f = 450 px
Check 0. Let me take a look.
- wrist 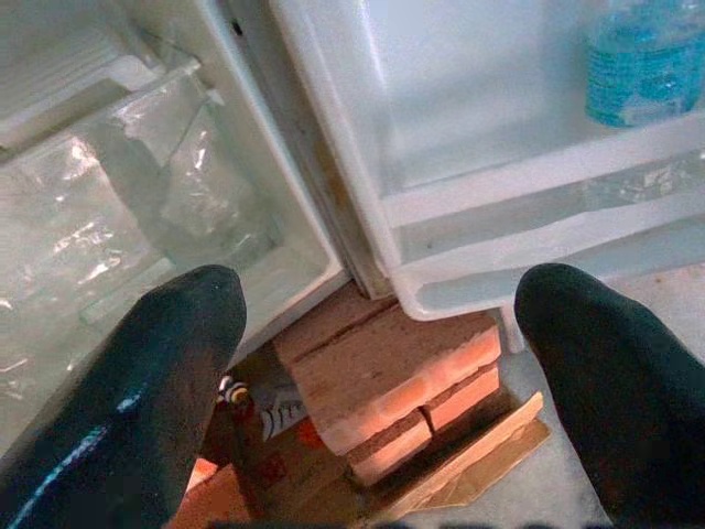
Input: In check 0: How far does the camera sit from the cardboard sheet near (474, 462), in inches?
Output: Approx. 20.7 inches
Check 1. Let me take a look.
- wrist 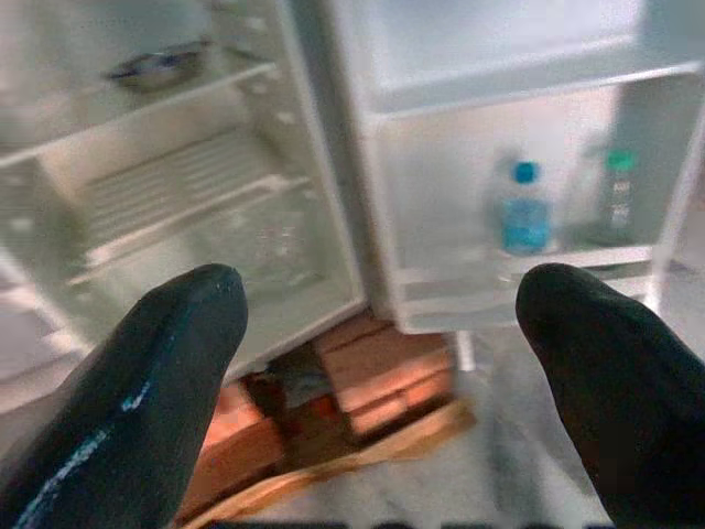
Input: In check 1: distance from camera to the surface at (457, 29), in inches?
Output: Approx. 16.4 inches
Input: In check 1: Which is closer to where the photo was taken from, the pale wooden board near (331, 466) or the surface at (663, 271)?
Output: The surface at (663, 271)
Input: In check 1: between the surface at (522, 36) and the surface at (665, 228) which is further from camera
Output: The surface at (665, 228)
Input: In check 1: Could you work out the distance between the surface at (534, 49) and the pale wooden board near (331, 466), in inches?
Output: Approx. 29.2 inches
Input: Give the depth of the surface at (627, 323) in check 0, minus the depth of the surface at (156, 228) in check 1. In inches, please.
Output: -23.7 inches
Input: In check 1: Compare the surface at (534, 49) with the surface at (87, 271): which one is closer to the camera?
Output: The surface at (534, 49)
